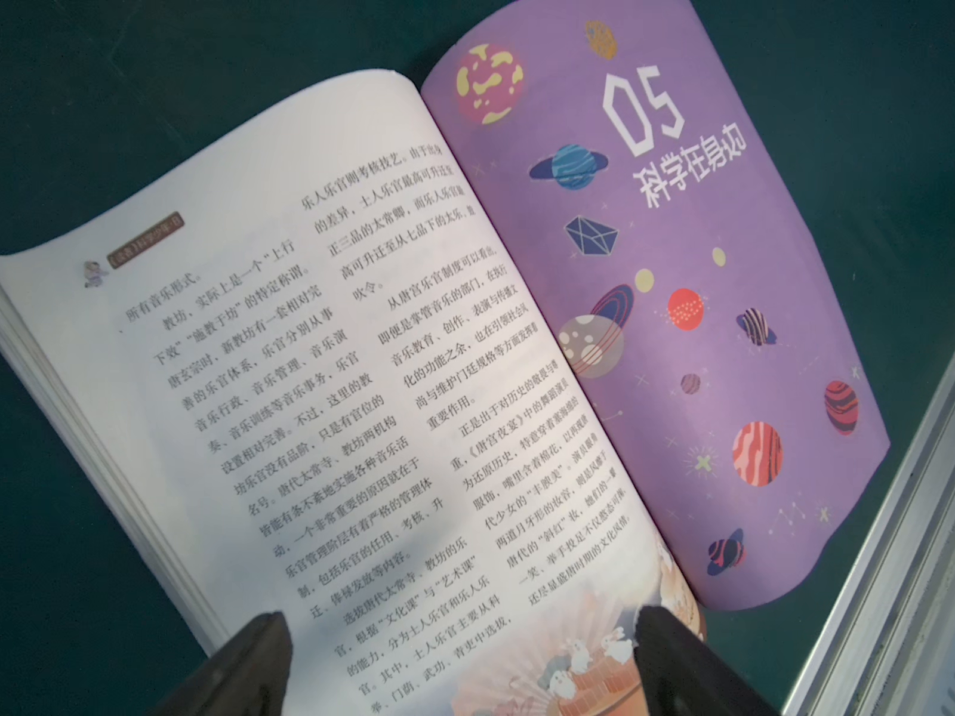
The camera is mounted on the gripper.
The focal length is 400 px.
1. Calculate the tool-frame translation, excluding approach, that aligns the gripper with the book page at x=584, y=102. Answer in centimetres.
Right: 4.6 centimetres; up: 10.4 centimetres.
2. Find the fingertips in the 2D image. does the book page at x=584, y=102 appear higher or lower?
Higher.
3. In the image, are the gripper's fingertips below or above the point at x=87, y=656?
Above.
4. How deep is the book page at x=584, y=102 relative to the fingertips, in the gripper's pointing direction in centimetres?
12.1 centimetres.
